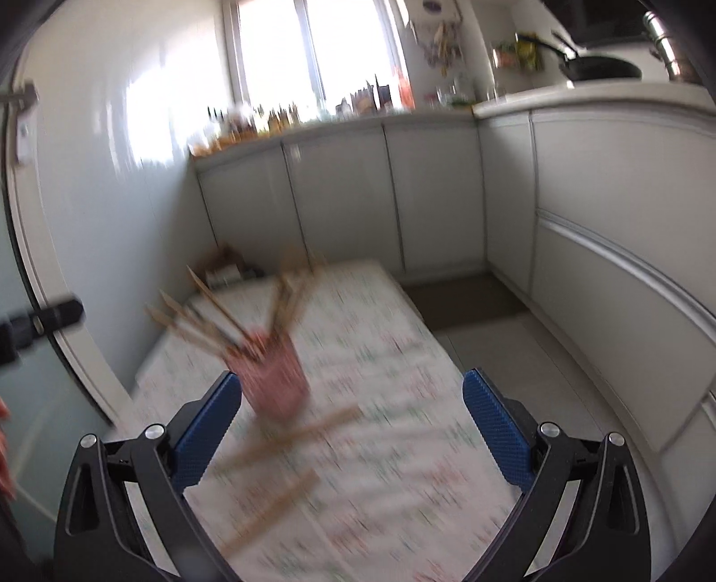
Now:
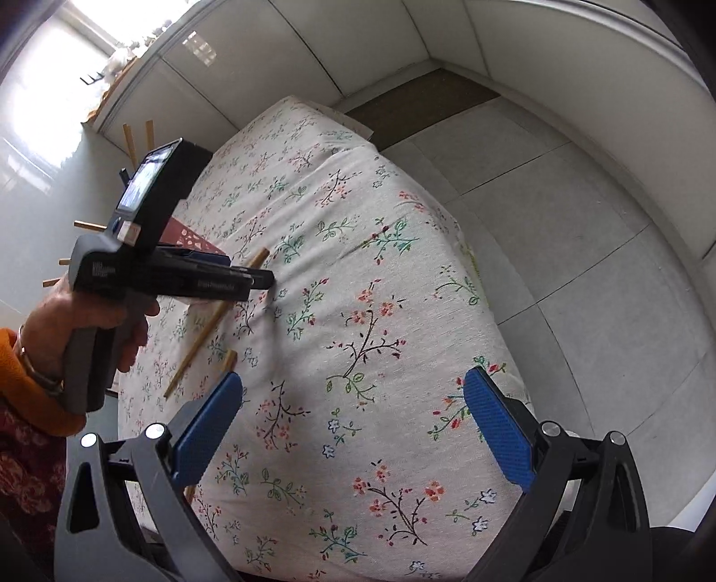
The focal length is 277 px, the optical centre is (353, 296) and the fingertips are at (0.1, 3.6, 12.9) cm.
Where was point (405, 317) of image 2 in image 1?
[468, 485]
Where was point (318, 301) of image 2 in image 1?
[405, 462]
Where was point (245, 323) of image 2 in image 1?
[332, 458]
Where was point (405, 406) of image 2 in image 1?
[460, 531]
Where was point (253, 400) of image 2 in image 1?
[331, 514]
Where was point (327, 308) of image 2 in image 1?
[412, 468]
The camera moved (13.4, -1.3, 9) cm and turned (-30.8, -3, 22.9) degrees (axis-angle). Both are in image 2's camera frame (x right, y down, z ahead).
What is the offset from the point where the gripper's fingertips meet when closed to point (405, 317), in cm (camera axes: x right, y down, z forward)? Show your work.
Same point in image 1: (468, 485)
Lens distortion: too large to triangulate
Depth ≈ 17.0 cm
Right of the camera = (x - centre x) · depth / focal length = (405 - 353) · 17.0 / 277 = 3.2 cm
Down from the camera = (y - centre y) · depth / focal length = (317 - 296) · 17.0 / 277 = 1.3 cm
Offset = (right, down, depth) - fingertips = (3.2, 1.3, 17.0) - (0.1, 3.6, 12.9) = (3.1, -2.3, 4.1) cm
Would closing now pinch that exact spot? no
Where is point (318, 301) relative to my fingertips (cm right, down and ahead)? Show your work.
Same point in image 1: (405, 462)
Lens distortion: too large to triangulate
Depth ≈ 21.1 cm
Right of the camera = (x - centre x) · depth / focal length = (318 - 353) · 21.1 / 277 = -2.7 cm
Down from the camera = (y - centre y) · depth / focal length = (301 - 296) · 21.1 / 277 = 0.4 cm
Offset = (right, down, depth) - fingertips = (-2.7, 0.4, 21.1) - (0.1, 3.6, 12.9) = (-2.8, -3.2, 8.2) cm
Would closing now pinch that exact spot? no
